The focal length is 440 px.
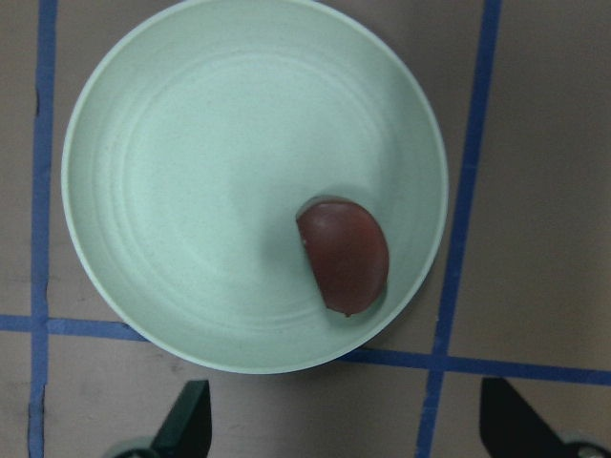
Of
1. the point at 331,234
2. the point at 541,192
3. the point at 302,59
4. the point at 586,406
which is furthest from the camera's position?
the point at 586,406

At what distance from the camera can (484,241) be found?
10.40 inches

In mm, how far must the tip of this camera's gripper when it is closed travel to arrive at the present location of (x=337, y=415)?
130

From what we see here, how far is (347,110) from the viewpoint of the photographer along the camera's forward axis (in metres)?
0.246

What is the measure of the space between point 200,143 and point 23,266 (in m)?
0.127

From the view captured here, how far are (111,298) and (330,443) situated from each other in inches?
6.33

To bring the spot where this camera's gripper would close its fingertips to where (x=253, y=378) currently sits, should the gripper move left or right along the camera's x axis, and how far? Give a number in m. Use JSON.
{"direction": "left", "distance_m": 0.046}

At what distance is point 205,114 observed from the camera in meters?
0.245

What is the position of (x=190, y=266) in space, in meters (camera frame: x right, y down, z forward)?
(-0.069, 0.022, 0.255)

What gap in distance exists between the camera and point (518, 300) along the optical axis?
0.270m

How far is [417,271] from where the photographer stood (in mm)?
239

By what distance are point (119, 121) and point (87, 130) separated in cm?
1.7

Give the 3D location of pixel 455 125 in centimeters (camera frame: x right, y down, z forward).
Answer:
(8.4, -5.9, 25.4)

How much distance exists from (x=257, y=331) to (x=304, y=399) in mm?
56

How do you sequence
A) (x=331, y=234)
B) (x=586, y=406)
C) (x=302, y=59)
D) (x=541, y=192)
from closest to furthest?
(x=331, y=234), (x=302, y=59), (x=541, y=192), (x=586, y=406)

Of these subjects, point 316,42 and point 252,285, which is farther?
point 252,285

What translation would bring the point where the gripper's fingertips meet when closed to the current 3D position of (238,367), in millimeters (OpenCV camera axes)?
(-51, 18, 81)

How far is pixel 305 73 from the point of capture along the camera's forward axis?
0.243 metres

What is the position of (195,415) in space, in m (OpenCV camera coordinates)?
(-0.033, 0.054, 0.126)

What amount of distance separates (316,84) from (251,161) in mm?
56

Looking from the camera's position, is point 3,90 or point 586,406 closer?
point 3,90

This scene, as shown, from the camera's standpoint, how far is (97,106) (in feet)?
0.741

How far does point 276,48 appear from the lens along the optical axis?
23.8 centimetres

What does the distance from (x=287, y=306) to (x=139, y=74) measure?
0.150 metres

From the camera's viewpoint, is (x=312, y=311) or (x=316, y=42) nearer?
(x=316, y=42)

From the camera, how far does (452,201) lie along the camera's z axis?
26.0cm

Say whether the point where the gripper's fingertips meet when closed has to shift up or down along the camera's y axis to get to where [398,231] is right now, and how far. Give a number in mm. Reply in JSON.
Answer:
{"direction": "up", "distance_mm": 57}
